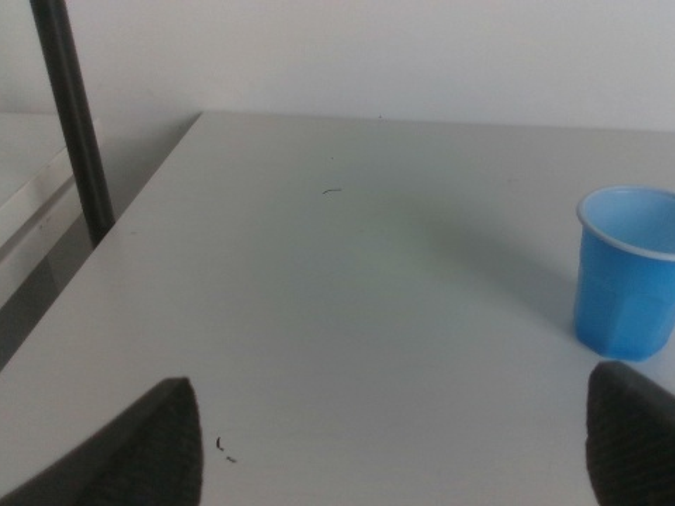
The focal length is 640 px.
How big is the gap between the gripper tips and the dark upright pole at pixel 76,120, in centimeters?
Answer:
38.0 cm.
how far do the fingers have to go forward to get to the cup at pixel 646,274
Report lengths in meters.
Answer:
Looks like 0.189 m.
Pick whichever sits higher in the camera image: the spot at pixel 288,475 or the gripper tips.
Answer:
The gripper tips are higher in the camera image.
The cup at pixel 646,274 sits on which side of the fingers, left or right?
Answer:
Right, as far as I can tell.
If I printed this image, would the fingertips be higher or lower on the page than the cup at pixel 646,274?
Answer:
The fingertips are lower in the image.
